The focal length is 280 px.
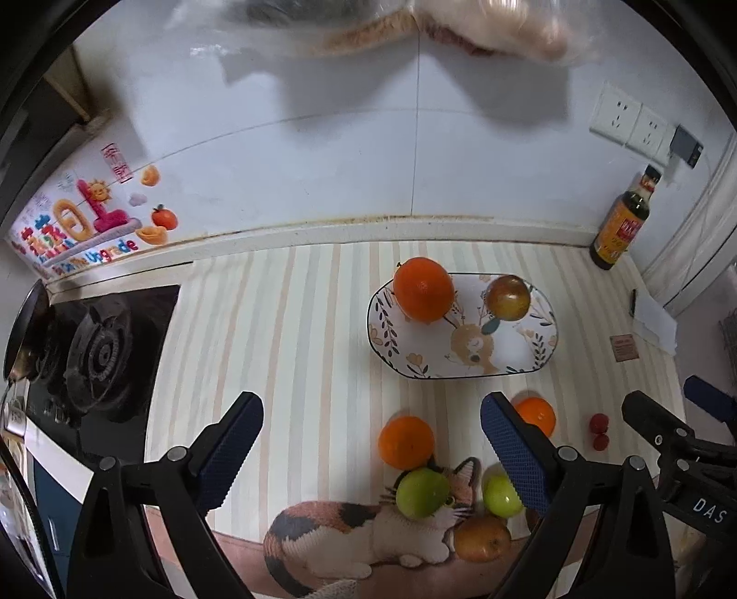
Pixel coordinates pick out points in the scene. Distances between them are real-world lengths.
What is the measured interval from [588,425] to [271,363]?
477mm

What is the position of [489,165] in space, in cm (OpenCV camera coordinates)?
(17.5, -21.7, 34.8)

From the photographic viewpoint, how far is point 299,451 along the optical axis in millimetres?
318

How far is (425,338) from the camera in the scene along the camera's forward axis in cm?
37.8

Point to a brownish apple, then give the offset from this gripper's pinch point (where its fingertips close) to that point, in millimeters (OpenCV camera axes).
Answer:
[508, 296], offset (183, -57, 213)

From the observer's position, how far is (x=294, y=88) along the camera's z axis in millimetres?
248

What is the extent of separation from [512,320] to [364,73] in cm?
37.3

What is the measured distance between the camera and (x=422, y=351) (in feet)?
1.21

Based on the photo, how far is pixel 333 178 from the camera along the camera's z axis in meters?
0.38

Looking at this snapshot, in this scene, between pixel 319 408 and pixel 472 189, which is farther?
pixel 472 189

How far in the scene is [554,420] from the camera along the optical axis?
0.27m

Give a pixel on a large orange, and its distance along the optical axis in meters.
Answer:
(423, 289), 0.338 meters

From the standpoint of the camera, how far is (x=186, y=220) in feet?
1.36

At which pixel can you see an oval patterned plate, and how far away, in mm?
(521, 355), 352 mm

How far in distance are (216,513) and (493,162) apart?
0.63 metres

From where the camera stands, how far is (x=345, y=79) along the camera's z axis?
0.24 metres

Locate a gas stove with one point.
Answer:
(92, 355)

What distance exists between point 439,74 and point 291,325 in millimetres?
395

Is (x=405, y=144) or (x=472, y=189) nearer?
(x=405, y=144)

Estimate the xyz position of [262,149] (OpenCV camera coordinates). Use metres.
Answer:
(-0.148, -0.226, 0.320)

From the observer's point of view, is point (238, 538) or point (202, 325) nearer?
point (238, 538)
